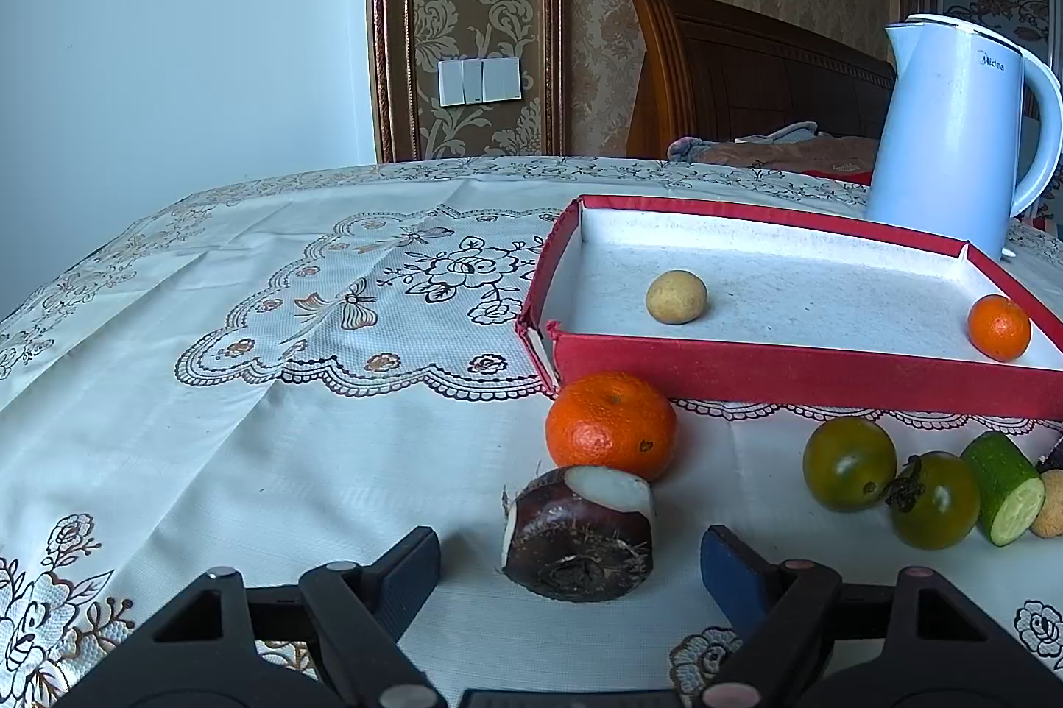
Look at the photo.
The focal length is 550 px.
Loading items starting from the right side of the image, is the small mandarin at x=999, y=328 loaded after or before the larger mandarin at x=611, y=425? before
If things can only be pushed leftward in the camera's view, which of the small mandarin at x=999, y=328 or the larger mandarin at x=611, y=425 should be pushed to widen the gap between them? the larger mandarin
